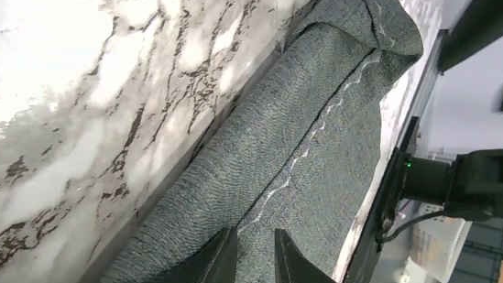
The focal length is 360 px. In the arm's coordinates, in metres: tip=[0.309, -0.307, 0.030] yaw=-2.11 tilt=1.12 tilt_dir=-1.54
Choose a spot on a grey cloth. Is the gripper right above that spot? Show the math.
Grey cloth: at (289, 163)
Going straight down, the gripper lands at: (240, 232)
Gap right in the image ≈ 0.043 m
Gap up in the image ≈ 0.019 m
Image right, in the arm's axes = (cos(yaw), sin(yaw)) = (cos(-2.11), sin(-2.11)) = (-0.513, -0.858)
Image up, in the arm's axes = (-sin(yaw), cos(yaw)) = (0.858, -0.513)
Move = gap right * image right + gap up * image up = 0.043 * (-0.513, -0.858) + 0.019 * (0.858, -0.513) = (-0.006, -0.047) m
New position = tip + move = (0.309, -0.307) + (-0.006, -0.047) = (0.303, -0.354) m
Length of the move = sqrt((-0.006)^2 + (-0.047)^2) = 0.047 m
Lined up (within 0.02 m)? 0.047 >= 0.02, so no
